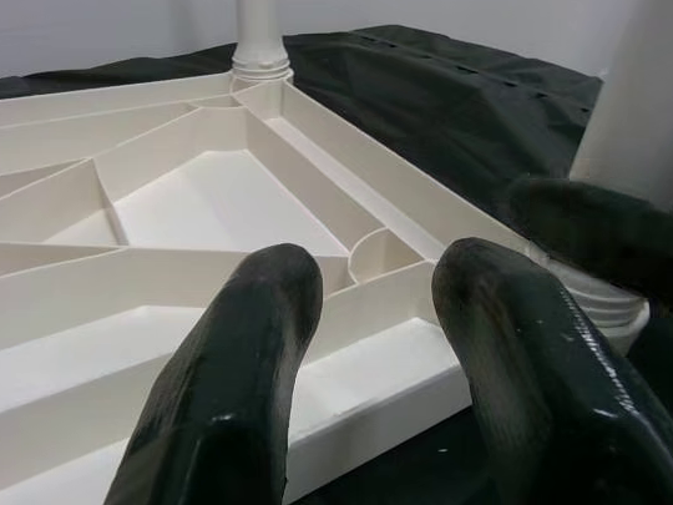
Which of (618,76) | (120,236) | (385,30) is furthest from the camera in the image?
(385,30)

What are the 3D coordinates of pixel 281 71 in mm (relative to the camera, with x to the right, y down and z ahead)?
(-42, -140, 390)

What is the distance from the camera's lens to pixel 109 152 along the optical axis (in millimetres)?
284

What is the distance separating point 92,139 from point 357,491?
260 mm

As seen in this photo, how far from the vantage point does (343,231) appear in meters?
0.26

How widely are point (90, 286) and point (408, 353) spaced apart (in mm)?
128

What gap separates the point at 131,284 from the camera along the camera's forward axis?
0.21m

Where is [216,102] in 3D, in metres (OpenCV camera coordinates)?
(-0.085, -0.106, 0.357)

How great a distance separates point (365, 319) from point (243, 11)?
0.914ft

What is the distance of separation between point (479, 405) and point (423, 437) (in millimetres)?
113

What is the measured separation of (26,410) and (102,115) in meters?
0.21

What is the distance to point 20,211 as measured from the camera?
24.7cm

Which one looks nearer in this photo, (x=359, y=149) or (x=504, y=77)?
(x=359, y=149)

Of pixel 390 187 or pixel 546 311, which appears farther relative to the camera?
pixel 390 187

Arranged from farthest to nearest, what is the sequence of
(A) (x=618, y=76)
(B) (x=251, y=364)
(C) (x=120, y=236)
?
(C) (x=120, y=236), (A) (x=618, y=76), (B) (x=251, y=364)

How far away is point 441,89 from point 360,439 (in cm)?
37.7

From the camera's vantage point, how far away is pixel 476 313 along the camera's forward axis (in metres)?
0.08

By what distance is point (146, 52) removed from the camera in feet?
1.67

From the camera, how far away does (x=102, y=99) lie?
0.33 meters

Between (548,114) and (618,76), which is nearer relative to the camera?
(618,76)

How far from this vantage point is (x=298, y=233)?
26.6 centimetres

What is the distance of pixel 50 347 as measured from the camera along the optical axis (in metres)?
0.20

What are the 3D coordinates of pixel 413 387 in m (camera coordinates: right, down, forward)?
(0.025, 0.044, 0.168)
